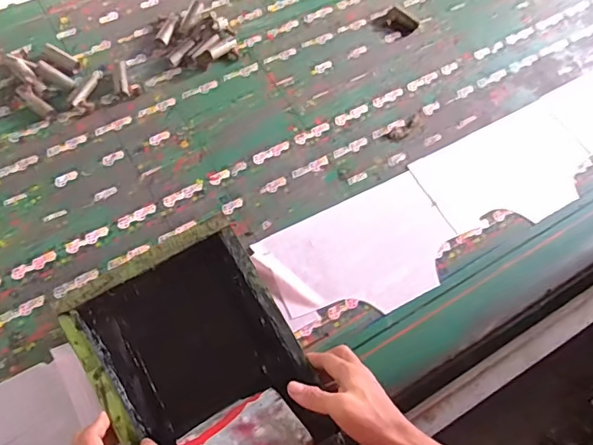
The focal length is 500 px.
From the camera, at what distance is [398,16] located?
36.55 inches

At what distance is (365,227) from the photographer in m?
0.746

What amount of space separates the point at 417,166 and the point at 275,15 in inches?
14.32

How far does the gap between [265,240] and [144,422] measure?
0.287m

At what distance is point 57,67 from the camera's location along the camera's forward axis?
73.8 centimetres

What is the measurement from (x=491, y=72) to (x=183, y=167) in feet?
1.816

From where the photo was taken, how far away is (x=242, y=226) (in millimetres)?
705

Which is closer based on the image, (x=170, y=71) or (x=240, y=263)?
(x=240, y=263)

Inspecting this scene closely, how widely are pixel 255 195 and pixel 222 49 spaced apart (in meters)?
0.261

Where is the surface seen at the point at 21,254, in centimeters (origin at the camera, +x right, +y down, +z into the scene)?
(-36.9, 4.3, 62.1)

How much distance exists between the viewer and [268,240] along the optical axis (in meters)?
0.697

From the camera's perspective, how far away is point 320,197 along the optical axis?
0.747 m

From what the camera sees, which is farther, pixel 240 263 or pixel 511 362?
pixel 511 362

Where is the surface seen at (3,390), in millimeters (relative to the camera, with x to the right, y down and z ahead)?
(-343, 197, 529)

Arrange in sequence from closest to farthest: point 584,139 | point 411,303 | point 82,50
1. point 411,303
2. point 82,50
3. point 584,139

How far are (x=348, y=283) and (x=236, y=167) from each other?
235 mm

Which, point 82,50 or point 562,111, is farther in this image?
point 562,111

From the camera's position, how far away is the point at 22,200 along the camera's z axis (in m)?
0.653

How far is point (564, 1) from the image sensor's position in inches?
40.57

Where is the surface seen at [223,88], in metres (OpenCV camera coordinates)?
(-0.120, -0.214, 0.805)

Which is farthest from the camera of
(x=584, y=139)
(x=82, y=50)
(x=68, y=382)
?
(x=584, y=139)

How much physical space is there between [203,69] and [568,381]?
1.523 m

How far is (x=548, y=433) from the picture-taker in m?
1.635
